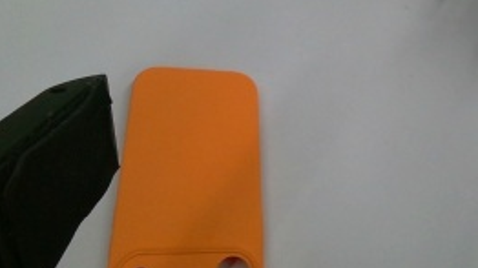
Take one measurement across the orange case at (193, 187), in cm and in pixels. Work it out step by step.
True span: about 7.3 cm
Edge pixels: (119, 187), (259, 187)
Span in pixels = 259 - 119 = 140 px
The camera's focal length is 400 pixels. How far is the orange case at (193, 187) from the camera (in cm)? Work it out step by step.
Depth = focal length * true span / span in pixels = 400 * 7.3 / 140 = 20.9 cm
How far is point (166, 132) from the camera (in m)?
0.22
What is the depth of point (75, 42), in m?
0.25
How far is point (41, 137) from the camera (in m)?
0.07
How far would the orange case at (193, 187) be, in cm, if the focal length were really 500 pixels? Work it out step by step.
Depth = focal length * true span / span in pixels = 500 * 7.3 / 140 = 26.1 cm
